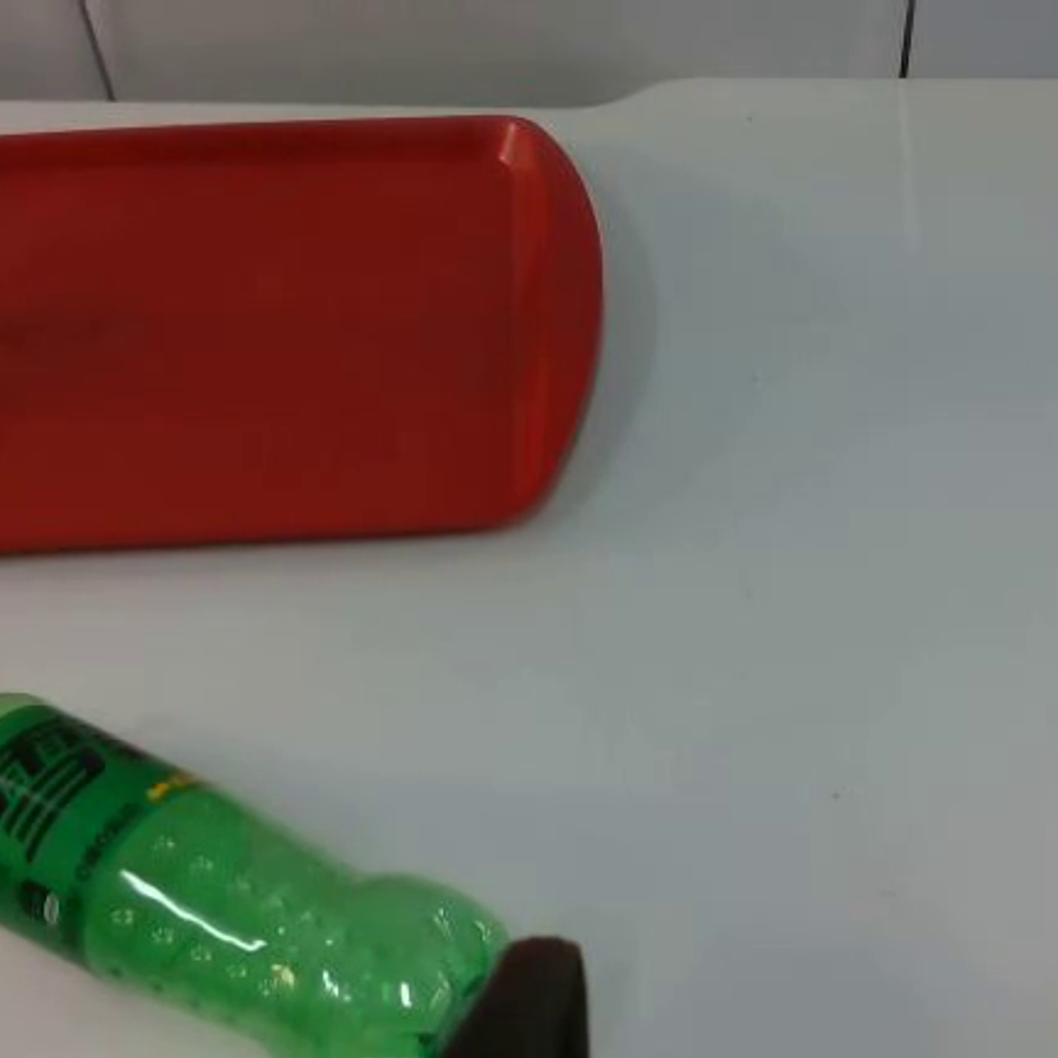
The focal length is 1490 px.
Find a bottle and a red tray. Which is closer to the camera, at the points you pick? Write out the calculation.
Bottle: pixel (20, 809), depth ≈ 39.7 cm
Red tray: pixel (275, 329), depth ≈ 61.2 cm
Compare the depths: 39.7 < 61.2
Closer to the camera: bottle
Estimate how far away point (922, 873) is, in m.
0.444
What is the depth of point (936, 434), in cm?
56.5
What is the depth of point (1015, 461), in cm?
55.5
